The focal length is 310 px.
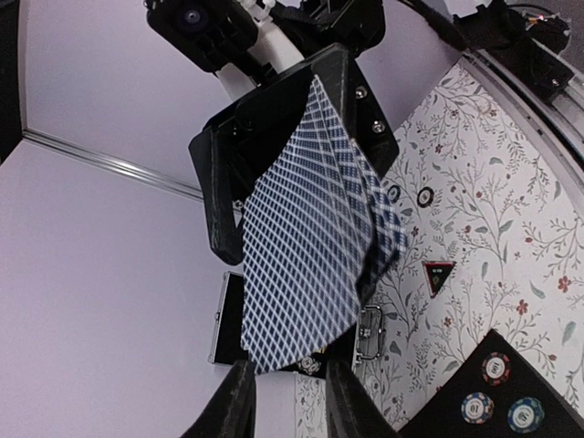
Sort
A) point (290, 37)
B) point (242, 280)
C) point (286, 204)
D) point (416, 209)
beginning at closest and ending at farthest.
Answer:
point (286, 204) → point (290, 37) → point (416, 209) → point (242, 280)

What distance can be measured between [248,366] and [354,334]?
1.633 ft

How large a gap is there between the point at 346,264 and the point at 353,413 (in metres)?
0.036

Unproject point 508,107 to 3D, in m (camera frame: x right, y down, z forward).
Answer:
(0.354, -0.174, 0.396)

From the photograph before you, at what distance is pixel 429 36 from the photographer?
20.68 inches

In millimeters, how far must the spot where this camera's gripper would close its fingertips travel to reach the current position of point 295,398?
714

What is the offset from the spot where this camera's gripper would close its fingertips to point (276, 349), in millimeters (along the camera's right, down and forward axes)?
(-5, -8, 0)

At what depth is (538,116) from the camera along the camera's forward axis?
341mm

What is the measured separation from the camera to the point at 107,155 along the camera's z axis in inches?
31.20

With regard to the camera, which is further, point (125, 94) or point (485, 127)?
point (125, 94)

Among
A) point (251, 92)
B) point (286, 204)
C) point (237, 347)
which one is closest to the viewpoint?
point (286, 204)

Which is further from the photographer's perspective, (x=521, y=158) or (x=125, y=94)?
(x=125, y=94)

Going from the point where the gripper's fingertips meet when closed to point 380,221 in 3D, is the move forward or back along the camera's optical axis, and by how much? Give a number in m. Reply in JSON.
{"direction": "back", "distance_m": 0.029}

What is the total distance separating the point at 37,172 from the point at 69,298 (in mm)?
390

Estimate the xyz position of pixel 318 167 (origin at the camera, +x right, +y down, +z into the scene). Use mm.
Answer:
(9, -16, 101)

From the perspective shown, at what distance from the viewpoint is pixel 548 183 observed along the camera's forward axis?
1.015 ft

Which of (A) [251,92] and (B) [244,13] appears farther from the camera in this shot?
(A) [251,92]

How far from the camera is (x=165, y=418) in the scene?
523 mm

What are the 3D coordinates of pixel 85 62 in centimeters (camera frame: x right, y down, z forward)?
(-48.3, -36.2, 56.7)

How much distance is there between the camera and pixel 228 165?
15.8 cm

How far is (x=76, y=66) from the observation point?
568 millimetres

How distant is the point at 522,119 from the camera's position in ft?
1.207

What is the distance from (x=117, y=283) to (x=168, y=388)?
0.882ft

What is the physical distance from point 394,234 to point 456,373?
1.347 ft

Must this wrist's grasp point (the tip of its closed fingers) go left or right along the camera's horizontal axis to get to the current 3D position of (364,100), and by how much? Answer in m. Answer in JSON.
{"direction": "right", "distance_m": 0.036}

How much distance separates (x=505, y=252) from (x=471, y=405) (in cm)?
20.8

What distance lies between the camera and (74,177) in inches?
28.69
